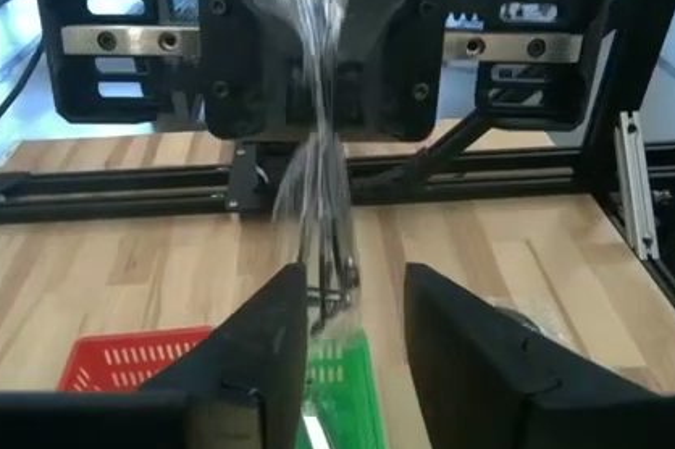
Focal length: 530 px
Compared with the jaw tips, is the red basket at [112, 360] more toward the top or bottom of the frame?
bottom
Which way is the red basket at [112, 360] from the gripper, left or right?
left
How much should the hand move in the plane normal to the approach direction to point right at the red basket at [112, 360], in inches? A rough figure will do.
left 7 / down 8
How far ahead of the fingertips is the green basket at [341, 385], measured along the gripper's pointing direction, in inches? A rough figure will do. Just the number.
9
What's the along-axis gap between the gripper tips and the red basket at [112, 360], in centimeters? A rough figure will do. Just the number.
24
